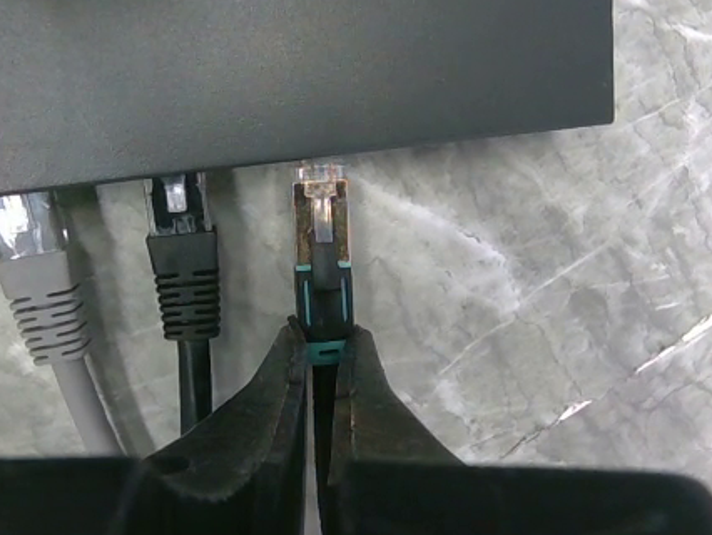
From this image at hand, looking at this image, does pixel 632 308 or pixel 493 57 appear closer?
pixel 493 57

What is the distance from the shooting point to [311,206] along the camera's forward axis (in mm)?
135

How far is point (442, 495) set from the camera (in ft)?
0.108

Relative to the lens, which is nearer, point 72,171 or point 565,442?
point 72,171

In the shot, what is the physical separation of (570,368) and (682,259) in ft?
0.133

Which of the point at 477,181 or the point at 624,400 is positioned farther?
the point at 624,400

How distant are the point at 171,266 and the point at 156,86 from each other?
0.034 m

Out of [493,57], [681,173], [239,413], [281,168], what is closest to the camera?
[239,413]

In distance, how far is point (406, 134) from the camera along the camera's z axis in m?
0.122

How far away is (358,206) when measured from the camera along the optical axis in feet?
0.489

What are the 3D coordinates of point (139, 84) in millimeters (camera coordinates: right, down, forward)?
(-37, -31, 111)

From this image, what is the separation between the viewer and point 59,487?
0.109ft

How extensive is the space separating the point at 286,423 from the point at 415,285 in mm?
72

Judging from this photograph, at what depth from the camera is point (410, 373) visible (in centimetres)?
16.1

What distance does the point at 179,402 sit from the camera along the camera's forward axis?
0.491 feet

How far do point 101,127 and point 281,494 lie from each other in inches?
2.91

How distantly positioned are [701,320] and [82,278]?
155mm

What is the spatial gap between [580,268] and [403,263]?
0.046 meters

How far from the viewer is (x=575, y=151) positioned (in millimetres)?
157

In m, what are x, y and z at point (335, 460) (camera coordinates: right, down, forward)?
(-0.002, 0.023, 0.077)

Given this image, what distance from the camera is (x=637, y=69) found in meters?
0.156

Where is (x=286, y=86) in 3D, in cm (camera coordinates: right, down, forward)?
(-1.2, -3.2, 11.6)

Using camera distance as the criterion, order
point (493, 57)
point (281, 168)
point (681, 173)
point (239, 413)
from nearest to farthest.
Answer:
point (239, 413) → point (493, 57) → point (281, 168) → point (681, 173)
